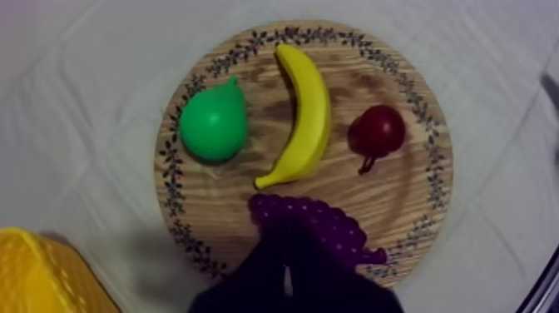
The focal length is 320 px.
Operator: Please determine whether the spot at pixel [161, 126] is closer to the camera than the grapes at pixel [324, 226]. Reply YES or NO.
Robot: NO.
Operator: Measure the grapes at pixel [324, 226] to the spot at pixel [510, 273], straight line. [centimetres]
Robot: Roughly 26.6 centimetres in a straight line.
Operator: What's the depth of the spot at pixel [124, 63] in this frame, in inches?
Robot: It's roughly 14.5 inches from the lens.
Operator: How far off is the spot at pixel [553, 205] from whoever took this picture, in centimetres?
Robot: It's roughly 32.1 centimetres from the lens.
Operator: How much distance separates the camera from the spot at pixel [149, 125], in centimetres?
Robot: The camera is 35.3 centimetres from the spot at pixel [149, 125].
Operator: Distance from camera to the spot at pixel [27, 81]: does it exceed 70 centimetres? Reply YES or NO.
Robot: NO.
